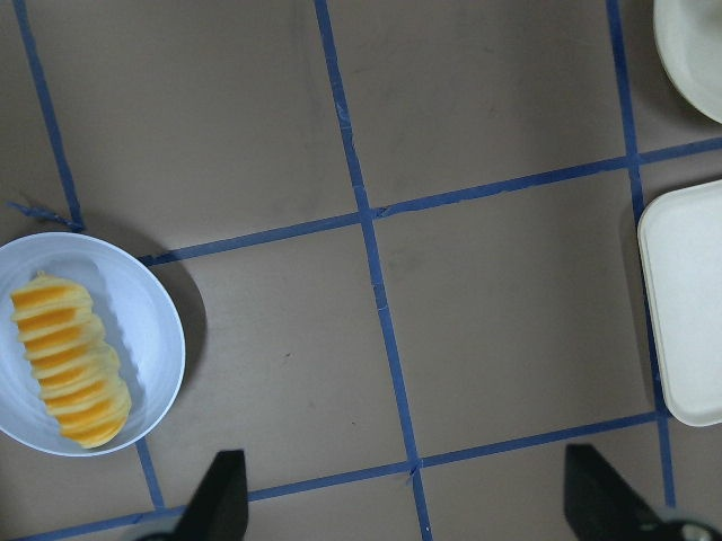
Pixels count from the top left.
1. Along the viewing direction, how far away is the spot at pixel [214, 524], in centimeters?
11.5 cm
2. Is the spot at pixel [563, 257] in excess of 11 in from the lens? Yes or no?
Yes
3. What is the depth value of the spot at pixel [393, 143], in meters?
0.451 m
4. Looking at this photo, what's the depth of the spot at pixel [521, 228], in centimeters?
46.3 cm
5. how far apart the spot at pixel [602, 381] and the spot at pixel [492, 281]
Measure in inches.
5.6 in
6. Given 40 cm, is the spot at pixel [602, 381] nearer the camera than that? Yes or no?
No
